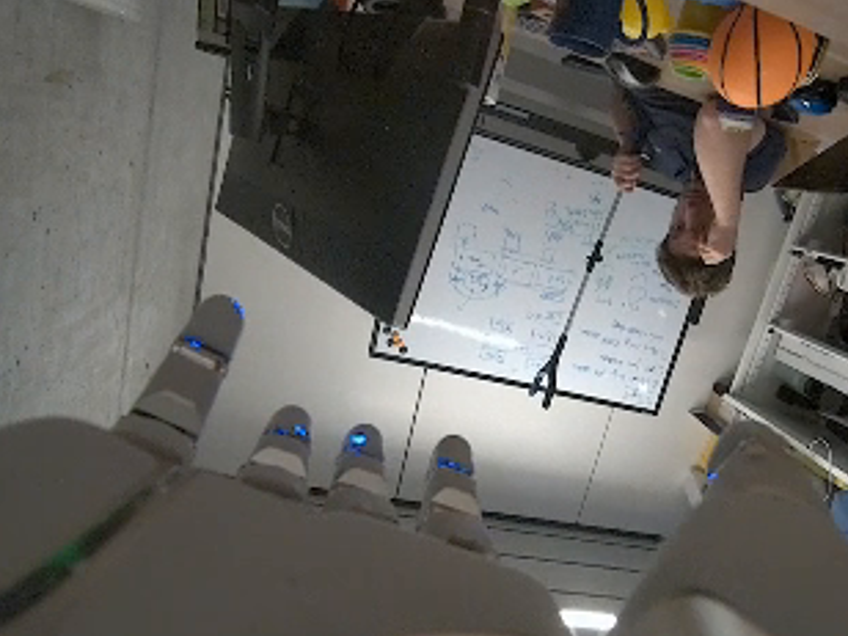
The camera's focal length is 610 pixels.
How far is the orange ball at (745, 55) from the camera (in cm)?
66.5
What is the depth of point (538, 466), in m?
2.694
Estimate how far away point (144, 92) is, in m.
1.309
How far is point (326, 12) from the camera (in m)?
0.959
